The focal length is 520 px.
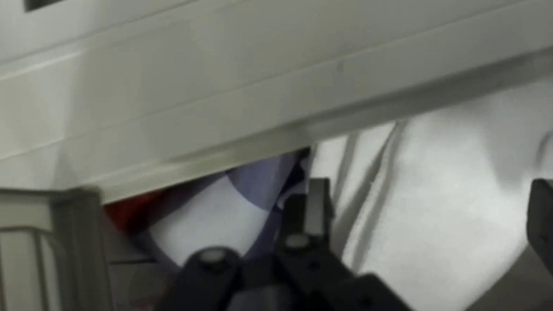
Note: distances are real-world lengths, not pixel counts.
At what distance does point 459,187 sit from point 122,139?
111 mm

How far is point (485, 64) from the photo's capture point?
0.425ft

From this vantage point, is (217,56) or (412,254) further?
(412,254)

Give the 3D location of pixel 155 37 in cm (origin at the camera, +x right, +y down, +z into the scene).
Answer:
(-3.5, -3.5, 15.6)

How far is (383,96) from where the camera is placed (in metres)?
0.136

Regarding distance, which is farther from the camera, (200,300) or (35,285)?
(35,285)

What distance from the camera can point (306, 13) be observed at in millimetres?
145

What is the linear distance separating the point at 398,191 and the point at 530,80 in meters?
0.064

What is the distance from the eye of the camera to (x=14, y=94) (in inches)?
6.54

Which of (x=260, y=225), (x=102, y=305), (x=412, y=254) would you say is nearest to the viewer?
(x=102, y=305)

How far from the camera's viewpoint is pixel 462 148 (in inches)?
6.66

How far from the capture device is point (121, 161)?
0.153 m

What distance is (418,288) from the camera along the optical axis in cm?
19.6

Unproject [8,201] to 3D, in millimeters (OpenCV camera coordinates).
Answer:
(-66, 11, 138)

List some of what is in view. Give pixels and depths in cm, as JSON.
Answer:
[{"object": "white towel", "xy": [446, 233], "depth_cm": 18.3}]

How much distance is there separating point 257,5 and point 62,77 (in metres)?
0.063

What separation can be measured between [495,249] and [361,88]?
0.092 meters

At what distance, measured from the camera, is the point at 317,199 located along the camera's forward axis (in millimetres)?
145
